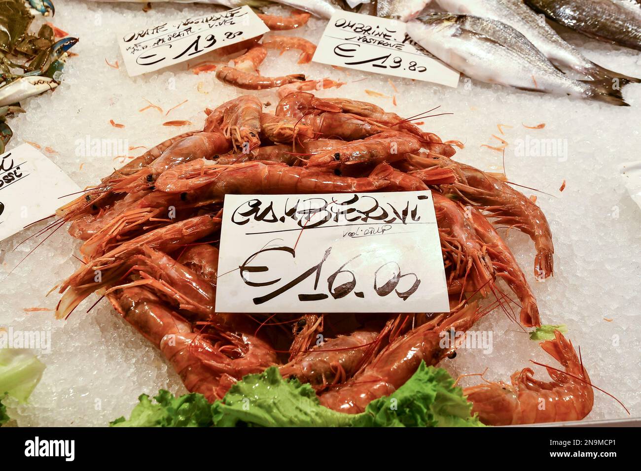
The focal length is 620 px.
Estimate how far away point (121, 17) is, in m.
0.71
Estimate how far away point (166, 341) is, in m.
0.40
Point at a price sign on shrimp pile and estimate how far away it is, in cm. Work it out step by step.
Location: (331, 254)
Edge pixels: (220, 252), (441, 256)
Apparent size = √((441 - 220)² + (256 - 252)²) = 221 px
Physical size ≈ 14.5 cm
Distance from the camera = focal length · physical size / apparent size = 620 · 14.5 / 221 = 40.7 cm
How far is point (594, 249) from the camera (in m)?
0.49
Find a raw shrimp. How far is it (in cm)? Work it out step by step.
Location: (262, 180)
Edge pixels: (158, 180), (387, 184)
Apparent size = √((387 - 158)² + (184 - 180)²) = 229 px
Physical size ≈ 16.3 cm
Distance from the camera = focal length · physical size / apparent size = 620 · 16.3 / 229 = 44.1 cm
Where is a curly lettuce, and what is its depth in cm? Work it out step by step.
Location: (305, 406)
Edge pixels: (111, 424), (470, 404)
Apparent size = √((470 - 111)² + (424 - 404)²) = 360 px
Physical size ≈ 20.1 cm
Distance from the camera = focal length · physical size / apparent size = 620 · 20.1 / 360 = 34.6 cm
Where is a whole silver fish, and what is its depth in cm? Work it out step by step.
Location: (501, 55)
Edge pixels: (409, 23), (626, 104)
Apparent size = √((626 - 409)² + (104 - 23)²) = 232 px
Physical size ≈ 23.3 cm
Distance from the camera = focal length · physical size / apparent size = 620 · 23.3 / 232 = 62.3 cm
